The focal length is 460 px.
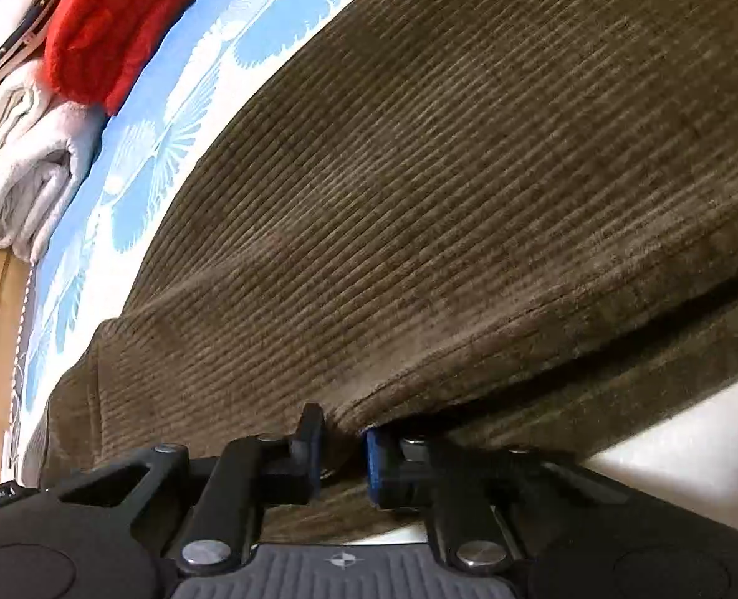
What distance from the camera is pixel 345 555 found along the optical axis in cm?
5.8

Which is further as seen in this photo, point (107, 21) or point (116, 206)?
point (107, 21)

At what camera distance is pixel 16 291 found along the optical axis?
1.140m

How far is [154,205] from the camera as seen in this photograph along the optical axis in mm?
489

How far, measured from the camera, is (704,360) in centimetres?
9.8

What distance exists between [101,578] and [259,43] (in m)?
0.490

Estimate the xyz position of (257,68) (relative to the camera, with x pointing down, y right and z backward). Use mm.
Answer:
(-223, -105, -403)

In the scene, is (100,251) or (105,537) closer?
(105,537)

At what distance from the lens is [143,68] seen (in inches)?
32.83

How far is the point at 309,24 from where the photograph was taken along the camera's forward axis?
14.02 inches

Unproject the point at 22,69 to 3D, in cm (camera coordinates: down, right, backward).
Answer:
(-55.6, -80.9, -77.8)

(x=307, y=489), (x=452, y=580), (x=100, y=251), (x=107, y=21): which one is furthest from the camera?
(x=107, y=21)

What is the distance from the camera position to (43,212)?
102.7 cm

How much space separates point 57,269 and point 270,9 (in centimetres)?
79.4

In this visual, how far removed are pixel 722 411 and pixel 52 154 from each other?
1.229 meters

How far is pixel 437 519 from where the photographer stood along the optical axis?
66 millimetres

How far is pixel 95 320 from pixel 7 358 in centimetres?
84.6

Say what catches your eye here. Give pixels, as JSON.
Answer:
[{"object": "pants", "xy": [506, 171]}]
